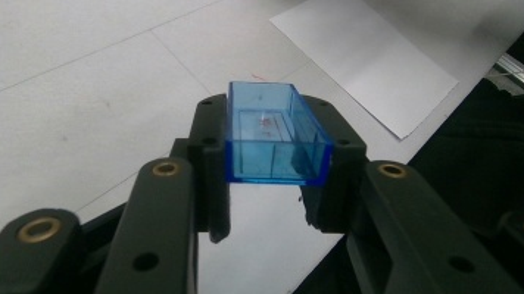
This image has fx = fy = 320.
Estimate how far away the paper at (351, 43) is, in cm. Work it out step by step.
Real span ≈ 14.8 cm
Edges: (304, 2), (431, 112)
Span in pixels = √((431 − 304)² + (112 − 2)²) = 168 px
Depth = focal length × real span ÷ span in pixels = 320 × 14.8 ÷ 168 = 28.2 cm
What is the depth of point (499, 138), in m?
0.262
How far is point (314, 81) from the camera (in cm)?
25.1
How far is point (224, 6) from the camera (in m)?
0.270
